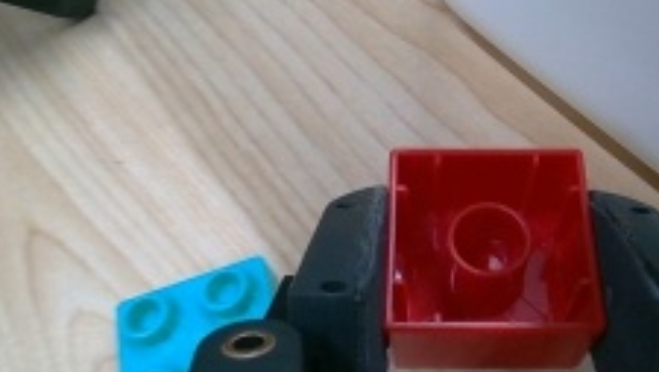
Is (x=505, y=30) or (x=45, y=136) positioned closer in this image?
(x=505, y=30)

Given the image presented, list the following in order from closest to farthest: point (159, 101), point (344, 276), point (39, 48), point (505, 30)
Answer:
point (344, 276) → point (505, 30) → point (159, 101) → point (39, 48)

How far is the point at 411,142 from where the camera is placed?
6.53 inches

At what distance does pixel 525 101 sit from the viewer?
0.540 ft

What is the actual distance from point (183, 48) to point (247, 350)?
15.3 centimetres

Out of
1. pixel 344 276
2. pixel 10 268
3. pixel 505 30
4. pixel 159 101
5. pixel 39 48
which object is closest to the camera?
pixel 344 276

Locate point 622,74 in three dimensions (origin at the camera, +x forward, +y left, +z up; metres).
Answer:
(0.123, -0.060, 0.023)

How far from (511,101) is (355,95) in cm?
4.3

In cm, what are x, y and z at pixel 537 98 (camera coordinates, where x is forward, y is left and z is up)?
(16.4, -5.5, 2.3)

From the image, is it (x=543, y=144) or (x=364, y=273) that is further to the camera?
(x=543, y=144)

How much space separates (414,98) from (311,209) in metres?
0.043

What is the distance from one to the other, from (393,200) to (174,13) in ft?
0.466

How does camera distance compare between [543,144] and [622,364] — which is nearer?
[622,364]

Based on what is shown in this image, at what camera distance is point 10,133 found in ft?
0.670

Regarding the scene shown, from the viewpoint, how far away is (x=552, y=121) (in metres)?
0.159

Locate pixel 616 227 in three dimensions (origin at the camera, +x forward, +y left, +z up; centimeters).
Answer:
(8.5, -4.1, -0.6)

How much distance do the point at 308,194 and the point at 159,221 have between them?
39 millimetres

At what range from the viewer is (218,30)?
210 mm

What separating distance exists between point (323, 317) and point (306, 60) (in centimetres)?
12.9

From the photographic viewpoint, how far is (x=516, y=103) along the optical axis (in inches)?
6.49

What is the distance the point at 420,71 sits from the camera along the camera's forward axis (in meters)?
0.179

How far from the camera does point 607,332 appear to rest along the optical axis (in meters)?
0.085

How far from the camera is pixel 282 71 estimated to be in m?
0.192
